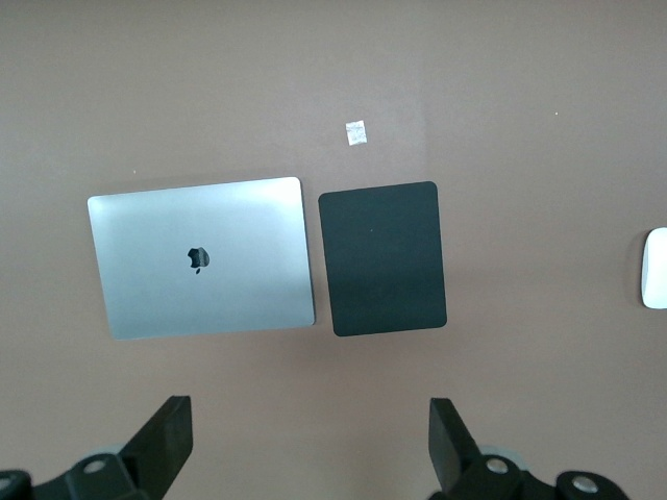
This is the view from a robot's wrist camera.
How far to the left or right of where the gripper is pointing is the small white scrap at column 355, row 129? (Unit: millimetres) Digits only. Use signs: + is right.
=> +35
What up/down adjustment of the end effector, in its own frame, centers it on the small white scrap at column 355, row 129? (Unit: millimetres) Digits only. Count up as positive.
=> +195
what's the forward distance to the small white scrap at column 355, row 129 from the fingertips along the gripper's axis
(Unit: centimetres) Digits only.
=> 39.4
